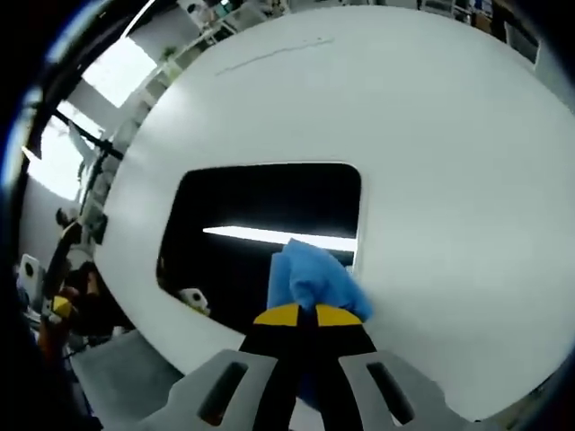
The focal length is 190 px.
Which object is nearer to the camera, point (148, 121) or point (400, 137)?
point (400, 137)

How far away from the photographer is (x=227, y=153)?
213mm

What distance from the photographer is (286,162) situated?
0.173m

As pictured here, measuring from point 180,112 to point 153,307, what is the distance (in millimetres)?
420

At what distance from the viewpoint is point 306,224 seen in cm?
14.8

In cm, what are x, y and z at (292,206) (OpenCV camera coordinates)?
(-0.4, -1.1, 15.7)

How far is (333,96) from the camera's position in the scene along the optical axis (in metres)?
0.190

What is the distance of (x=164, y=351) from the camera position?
160 mm

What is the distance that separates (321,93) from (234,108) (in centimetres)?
14.0

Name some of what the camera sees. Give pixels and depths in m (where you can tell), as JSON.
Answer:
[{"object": "mirror", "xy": [260, 229]}, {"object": "blue cloth", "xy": [310, 278], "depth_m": 0.116}]

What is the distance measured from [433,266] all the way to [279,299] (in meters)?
0.115

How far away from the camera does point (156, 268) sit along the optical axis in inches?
7.72

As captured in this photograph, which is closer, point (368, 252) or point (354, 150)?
point (368, 252)

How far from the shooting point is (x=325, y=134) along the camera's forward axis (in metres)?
0.175

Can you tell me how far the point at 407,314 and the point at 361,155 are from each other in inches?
5.38

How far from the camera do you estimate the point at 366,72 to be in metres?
0.191

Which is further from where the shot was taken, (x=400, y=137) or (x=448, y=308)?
(x=400, y=137)

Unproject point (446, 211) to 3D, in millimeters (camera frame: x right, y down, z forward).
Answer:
(121, -7, 118)
